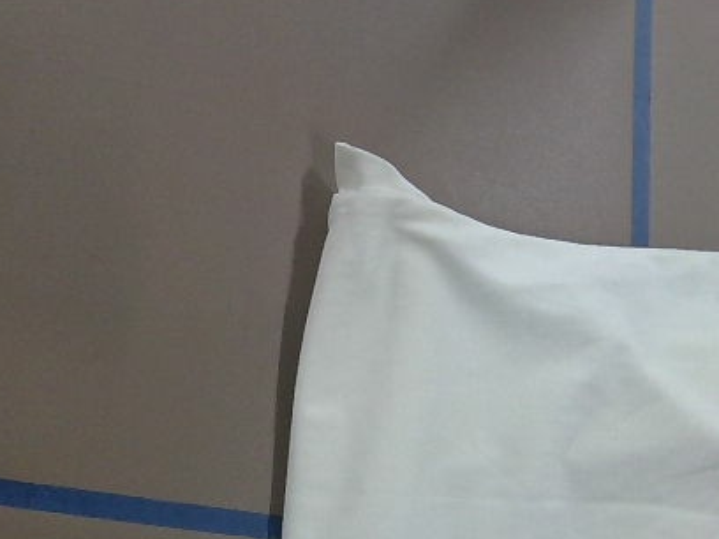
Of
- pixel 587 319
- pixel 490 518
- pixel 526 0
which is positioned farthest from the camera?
pixel 526 0

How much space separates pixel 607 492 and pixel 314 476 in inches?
5.24

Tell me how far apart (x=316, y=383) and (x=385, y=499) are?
0.183ft

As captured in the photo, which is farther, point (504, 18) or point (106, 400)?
point (504, 18)

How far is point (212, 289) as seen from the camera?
1.145 feet

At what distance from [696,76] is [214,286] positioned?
0.931 feet

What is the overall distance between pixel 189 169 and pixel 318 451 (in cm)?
13.6

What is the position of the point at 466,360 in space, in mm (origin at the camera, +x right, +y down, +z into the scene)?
(48, 41, 369)

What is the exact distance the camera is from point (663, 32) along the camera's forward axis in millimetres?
452

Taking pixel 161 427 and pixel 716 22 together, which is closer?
pixel 161 427

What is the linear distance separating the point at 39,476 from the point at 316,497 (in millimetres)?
110

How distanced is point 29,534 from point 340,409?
0.132 metres

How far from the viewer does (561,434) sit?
0.371m

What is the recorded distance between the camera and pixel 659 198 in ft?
1.387

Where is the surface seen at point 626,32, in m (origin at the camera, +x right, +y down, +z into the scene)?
(0.141, -0.125, 0.445)

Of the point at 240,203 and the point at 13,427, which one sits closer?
the point at 13,427

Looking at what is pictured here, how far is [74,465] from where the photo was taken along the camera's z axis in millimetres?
316

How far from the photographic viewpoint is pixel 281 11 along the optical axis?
1.293ft

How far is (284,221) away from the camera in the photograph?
1.202ft

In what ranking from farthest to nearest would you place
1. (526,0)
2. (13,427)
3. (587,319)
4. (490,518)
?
1. (526,0)
2. (587,319)
3. (490,518)
4. (13,427)

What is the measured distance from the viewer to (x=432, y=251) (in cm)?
38.0

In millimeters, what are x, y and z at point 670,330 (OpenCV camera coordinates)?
(149, 29, 402)

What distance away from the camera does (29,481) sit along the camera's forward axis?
1.017 feet
